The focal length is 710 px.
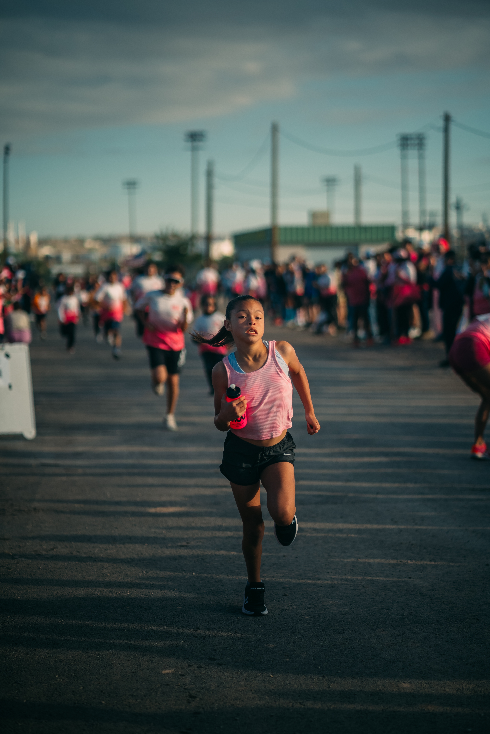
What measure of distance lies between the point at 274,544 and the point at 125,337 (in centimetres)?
1757

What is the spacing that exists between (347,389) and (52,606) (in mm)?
7763

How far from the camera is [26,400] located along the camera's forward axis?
831cm

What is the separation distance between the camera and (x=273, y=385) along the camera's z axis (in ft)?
12.4

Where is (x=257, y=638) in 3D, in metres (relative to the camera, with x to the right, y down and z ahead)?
(0.06, 1.36, 3.55)

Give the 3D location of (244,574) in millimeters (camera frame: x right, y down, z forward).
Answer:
(-5, 1284, 4371)

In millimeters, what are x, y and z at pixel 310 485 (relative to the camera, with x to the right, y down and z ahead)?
(578, 1044, 6246)

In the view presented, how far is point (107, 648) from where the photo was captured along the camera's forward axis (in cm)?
346

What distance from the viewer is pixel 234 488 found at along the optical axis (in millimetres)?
3840

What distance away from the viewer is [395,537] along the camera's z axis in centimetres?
495

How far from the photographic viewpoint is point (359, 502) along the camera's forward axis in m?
5.72

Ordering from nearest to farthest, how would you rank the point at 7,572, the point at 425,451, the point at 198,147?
the point at 7,572, the point at 425,451, the point at 198,147

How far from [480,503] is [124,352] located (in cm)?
1298

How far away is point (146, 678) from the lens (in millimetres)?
3188

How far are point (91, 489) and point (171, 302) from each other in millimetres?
3015

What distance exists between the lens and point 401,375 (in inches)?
489

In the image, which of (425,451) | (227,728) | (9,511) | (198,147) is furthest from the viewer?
(198,147)

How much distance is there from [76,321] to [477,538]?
46.3 feet

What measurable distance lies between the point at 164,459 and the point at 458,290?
25.1 feet

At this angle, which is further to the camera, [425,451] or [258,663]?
[425,451]

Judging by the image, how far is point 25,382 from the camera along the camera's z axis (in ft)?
27.0

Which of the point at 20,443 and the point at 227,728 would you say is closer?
the point at 227,728
